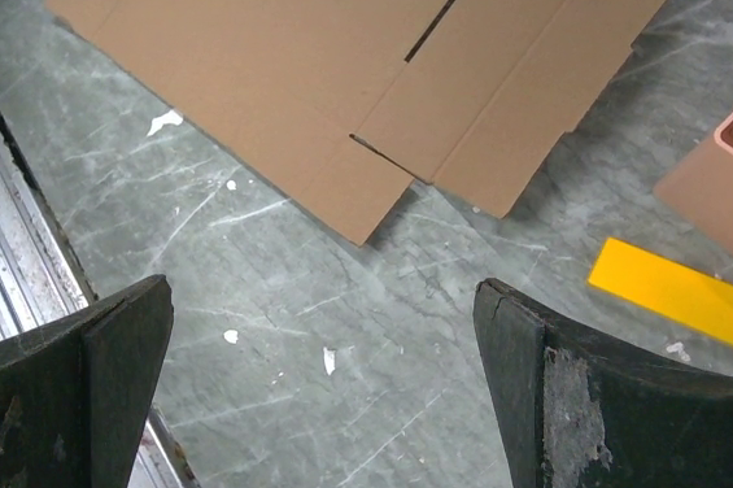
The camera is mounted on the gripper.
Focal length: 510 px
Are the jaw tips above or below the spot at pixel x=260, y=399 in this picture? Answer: above
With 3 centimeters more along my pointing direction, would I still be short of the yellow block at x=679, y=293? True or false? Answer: true
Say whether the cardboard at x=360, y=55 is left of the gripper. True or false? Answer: false
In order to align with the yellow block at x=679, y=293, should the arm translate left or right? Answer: right
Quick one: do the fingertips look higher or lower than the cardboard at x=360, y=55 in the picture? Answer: lower
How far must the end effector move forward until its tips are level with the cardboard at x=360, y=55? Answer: around 23.6 centimeters
